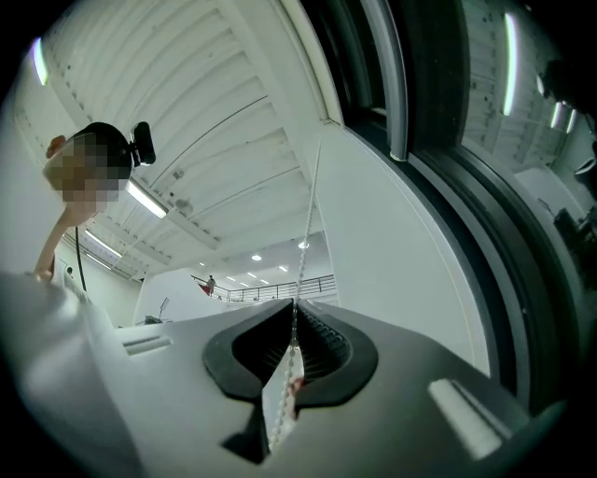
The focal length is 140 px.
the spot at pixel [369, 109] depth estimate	59.3 cm
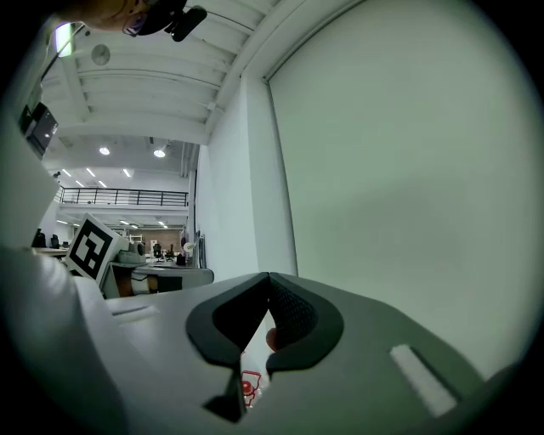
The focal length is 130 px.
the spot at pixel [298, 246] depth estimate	54.8 cm
